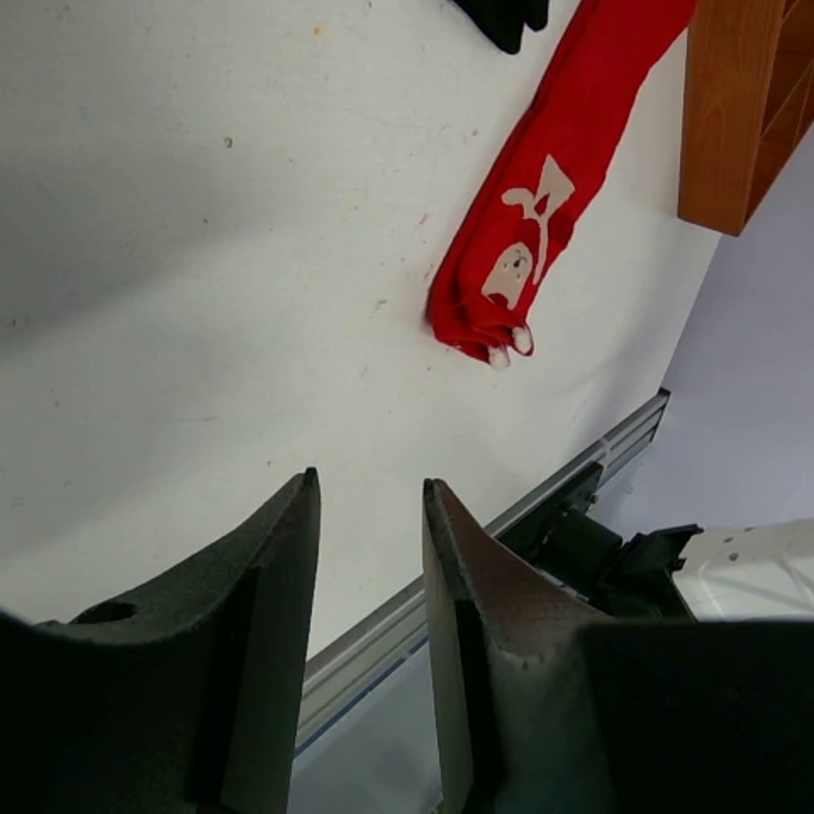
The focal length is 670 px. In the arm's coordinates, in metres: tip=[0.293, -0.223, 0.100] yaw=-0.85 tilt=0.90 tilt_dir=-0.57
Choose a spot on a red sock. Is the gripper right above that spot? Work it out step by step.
Red sock: at (555, 160)
Going straight down, the gripper lands at: (140, 346)
Error right in the image ≈ 0.213 m
Error up in the image ≈ 0.007 m
Image right, in the arm's axes = (cos(yaw), sin(yaw)) = (cos(-0.85), sin(-0.85)) = (0.660, -0.751)
Image up, in the arm's axes = (-sin(yaw), cos(yaw)) = (0.751, 0.660)
Move = error right × image right + error up × image up = 0.213 × (0.660, -0.751) + 0.007 × (0.751, 0.660) = (0.146, -0.155) m
Target = tip + move = (0.293, -0.223) + (0.146, -0.155) = (0.439, -0.378) m
Length of the move = √(0.146² + (-0.155)²) = 0.213 m
Lined up (within 0.02 m)? 0.213 ≥ 0.02, so no
